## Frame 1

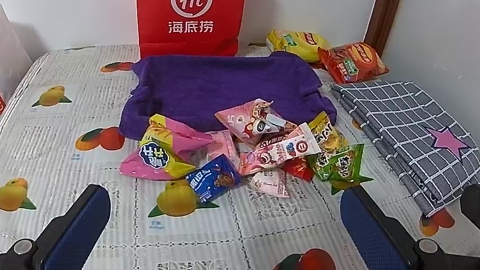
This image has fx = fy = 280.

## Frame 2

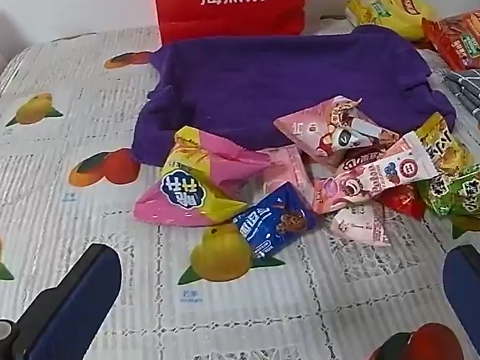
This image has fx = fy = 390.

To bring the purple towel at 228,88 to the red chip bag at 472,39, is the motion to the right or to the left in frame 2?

Right.

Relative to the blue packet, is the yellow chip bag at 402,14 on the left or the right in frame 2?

Right.

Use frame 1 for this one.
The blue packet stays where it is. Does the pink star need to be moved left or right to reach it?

Left.

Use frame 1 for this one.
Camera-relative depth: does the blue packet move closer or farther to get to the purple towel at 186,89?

Farther.

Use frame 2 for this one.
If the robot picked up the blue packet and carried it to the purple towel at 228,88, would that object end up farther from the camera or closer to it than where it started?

Farther.

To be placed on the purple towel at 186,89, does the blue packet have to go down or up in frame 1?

Up.

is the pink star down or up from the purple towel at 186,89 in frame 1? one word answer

Down.

